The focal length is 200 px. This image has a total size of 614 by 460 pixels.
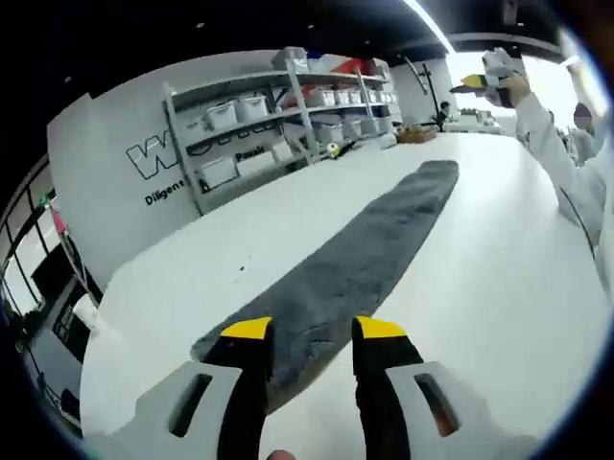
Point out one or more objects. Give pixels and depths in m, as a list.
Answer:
- towel [355, 255]: 0.267 m

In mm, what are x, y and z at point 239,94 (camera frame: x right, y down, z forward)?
(-972, -1847, 2205)

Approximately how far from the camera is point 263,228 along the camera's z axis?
0.483m

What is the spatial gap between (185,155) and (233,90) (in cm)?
120.6

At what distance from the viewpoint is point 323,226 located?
0.403 metres

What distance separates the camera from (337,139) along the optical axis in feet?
9.391

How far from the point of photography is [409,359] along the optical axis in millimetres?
68

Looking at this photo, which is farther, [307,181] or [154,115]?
[154,115]

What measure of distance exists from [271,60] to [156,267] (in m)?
3.114

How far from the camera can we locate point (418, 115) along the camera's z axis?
4535mm

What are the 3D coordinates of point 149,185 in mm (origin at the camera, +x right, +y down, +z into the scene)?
(-1846, -507, 1747)

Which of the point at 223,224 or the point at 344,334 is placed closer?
the point at 344,334

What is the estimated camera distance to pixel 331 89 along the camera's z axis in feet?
10.602

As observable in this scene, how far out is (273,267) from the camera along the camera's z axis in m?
0.324

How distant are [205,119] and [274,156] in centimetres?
100.0

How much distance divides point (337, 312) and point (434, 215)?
24.7 cm

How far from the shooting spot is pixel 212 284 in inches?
12.71

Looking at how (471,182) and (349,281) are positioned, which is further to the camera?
(471,182)
